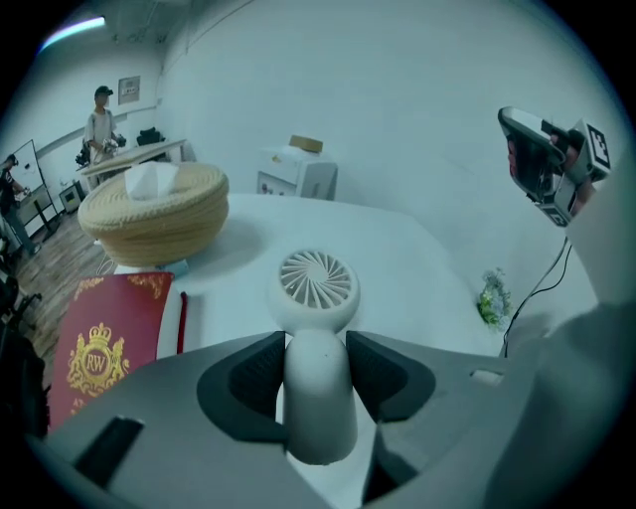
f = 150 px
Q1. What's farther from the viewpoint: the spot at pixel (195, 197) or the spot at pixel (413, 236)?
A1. spot at pixel (413, 236)

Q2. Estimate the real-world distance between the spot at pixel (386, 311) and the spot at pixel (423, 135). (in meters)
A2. 0.74

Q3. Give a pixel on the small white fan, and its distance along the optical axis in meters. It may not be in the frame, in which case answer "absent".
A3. (315, 282), 0.10 m

